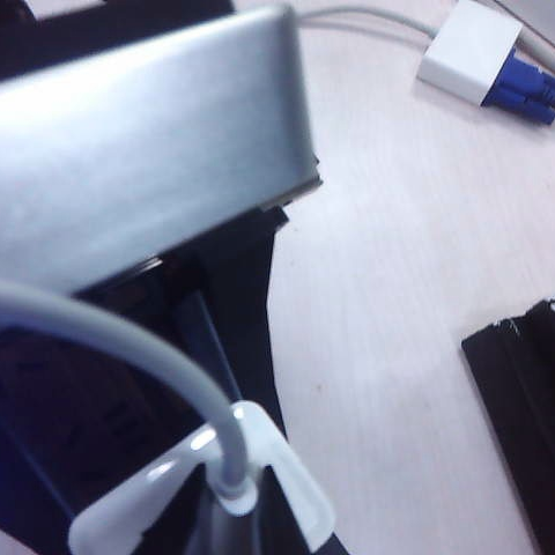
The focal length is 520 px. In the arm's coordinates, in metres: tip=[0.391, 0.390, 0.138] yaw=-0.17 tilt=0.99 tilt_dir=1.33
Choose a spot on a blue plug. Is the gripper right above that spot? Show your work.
Blue plug: at (519, 89)
Going straight down, the gripper lands at: (231, 480)
Gap right in the image ≈ 0.129 m
Gap up in the image ≈ 0.184 m
Image right, in the arm's axes = (cos(yaw), sin(yaw)) = (cos(-0.17), sin(-0.17)) = (0.986, -0.169)
Image up, in the arm's axes = (-sin(yaw), cos(yaw)) = (0.169, 0.986)
Move = gap right * image right + gap up * image up = 0.129 * (0.986, -0.169) + 0.184 * (0.169, 0.986) = (0.158, 0.160) m
Target = tip + move = (0.391, 0.390) + (0.158, 0.160) = (0.549, 0.550) m
Length of the move = sqrt(0.158^2 + 0.160^2) = 0.225 m
Lined up (within 0.02 m)? 0.225 >= 0.02, so no
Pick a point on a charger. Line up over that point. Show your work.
Charger: at (135, 508)
Going straight down, the gripper lands at: (231, 480)
Gap right in the image ≈ -0.017 m
Gap up in the image ≈ -0.005 m
Image right, in the arm's axes = (cos(yaw), sin(yaw)) = (cos(-0.17), sin(-0.17)) = (0.986, -0.169)
Image up, in the arm's axes = (-sin(yaw), cos(yaw)) = (0.169, 0.986)
Move = gap right * image right + gap up * image up = -0.017 * (0.986, -0.169) + (-0.005) * (0.169, 0.986) = (-0.018, -0.002) m
Target = tip + move = (0.391, 0.390) + (-0.018, -0.002) = (0.373, 0.388) m
Length of the move = sqrt((-0.018)^2 + (-0.002)^2) = 0.018 m
Lined up already (within 0.02 m)? 0.018 < 0.02, so yes
